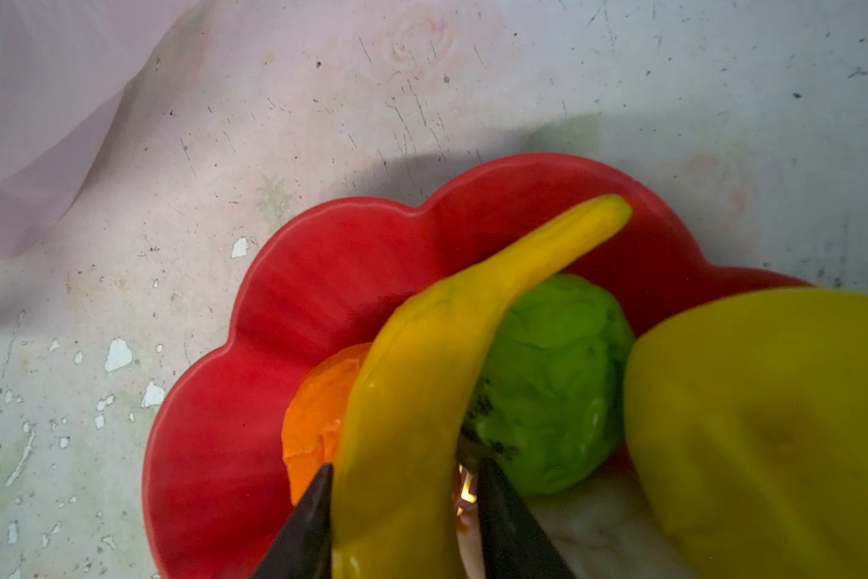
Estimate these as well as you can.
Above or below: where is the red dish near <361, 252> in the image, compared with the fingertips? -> Above.
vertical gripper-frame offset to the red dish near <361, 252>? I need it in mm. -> Up 31 millimetres.
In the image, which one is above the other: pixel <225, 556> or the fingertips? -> The fingertips.
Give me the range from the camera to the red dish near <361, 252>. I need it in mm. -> ~143 millimetres.
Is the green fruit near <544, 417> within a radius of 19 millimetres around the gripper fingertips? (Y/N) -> N.
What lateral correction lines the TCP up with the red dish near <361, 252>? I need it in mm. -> Left 15 millimetres.
